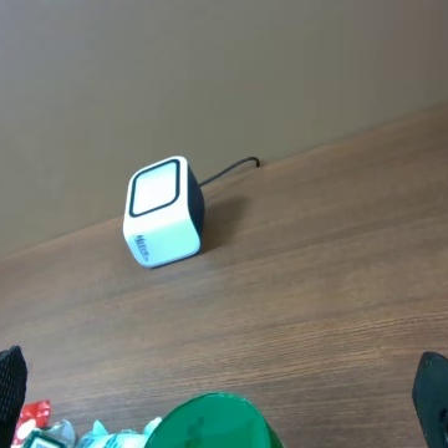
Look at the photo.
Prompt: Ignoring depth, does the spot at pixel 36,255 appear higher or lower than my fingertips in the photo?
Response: higher

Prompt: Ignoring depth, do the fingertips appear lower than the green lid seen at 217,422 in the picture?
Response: no

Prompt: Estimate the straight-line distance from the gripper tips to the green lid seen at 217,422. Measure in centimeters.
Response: 11.0

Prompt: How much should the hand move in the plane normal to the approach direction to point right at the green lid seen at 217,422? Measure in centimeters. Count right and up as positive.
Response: (-0.2, -9.2)

